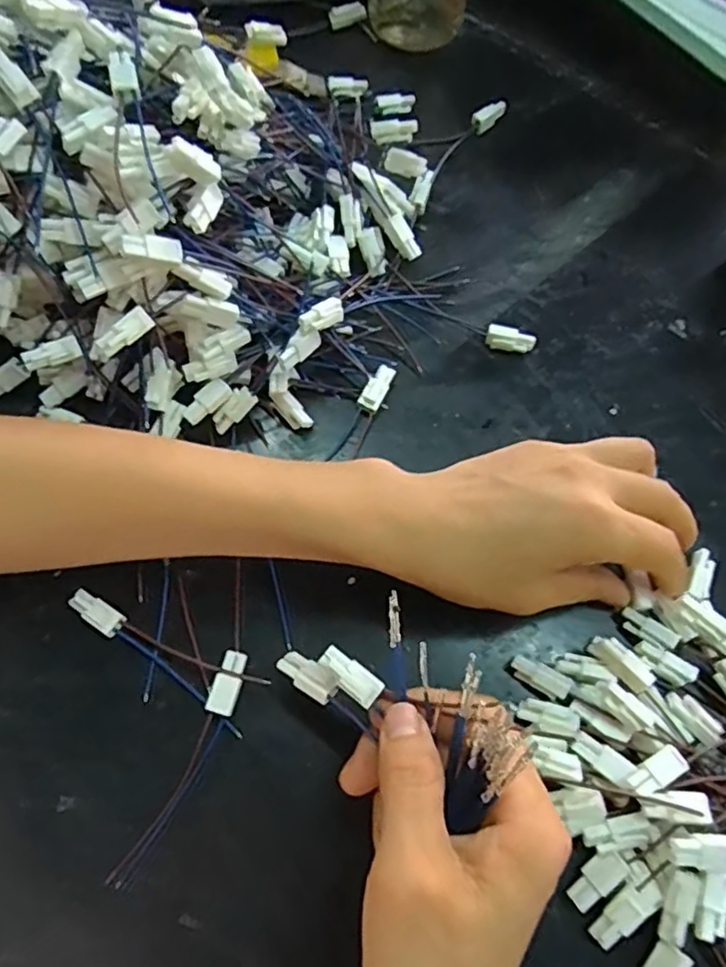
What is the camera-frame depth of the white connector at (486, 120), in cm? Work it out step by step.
Opposite edges: (471, 127), (507, 105)
Actual size across the line of sight ≈ 2.7 cm
Size in the image = √((507 − 471)² + (127 − 105)²) = 42 px
Focal length ≈ 640 px
Depth = focal length × actual size ÷ size in the image = 640 × 2.7 ÷ 42 = 41.1 cm
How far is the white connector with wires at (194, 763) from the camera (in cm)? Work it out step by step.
Opposite edges: (128, 632), (116, 890)
Actual size across the line of sight ≈ 10.3 cm
Size in the image = √((128 − 116)² + (890 − 632)²) = 258 px
Depth = focal length × actual size ÷ size in the image = 640 × 10.3 ÷ 258 = 25.6 cm
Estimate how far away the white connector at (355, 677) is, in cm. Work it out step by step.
Opposite edges: (323, 653), (378, 698)
Actual size across the line of sight ≈ 2.6 cm
Size in the image = √((378 − 323)² + (698 − 653)²) = 71 px
Depth = focal length × actual size ÷ size in the image = 640 × 2.6 ÷ 71 = 23.4 cm
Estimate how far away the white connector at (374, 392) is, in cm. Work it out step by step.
Opposite edges: (389, 366), (364, 411)
Actual size across the line of sight ≈ 2.6 cm
Size in the image = √((389 − 364)² + (411 − 366)²) = 51 px
Depth = focal length × actual size ÷ size in the image = 640 × 2.6 ÷ 51 = 32.6 cm
